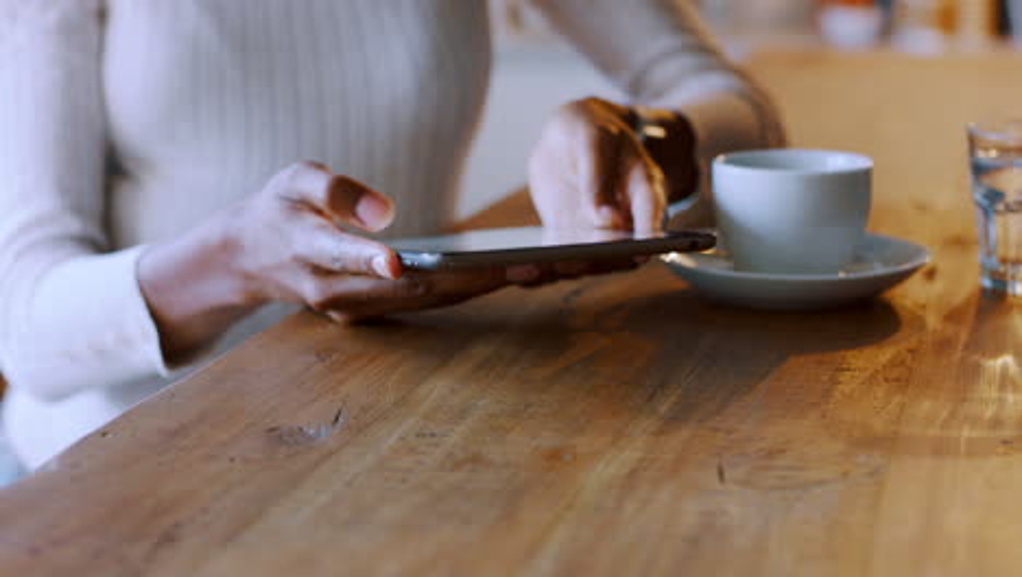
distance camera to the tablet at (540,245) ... 0.981 m
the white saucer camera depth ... 1.061 m
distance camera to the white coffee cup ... 1.078 m
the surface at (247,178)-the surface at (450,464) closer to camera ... the surface at (450,464)
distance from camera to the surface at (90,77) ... 1.346 m
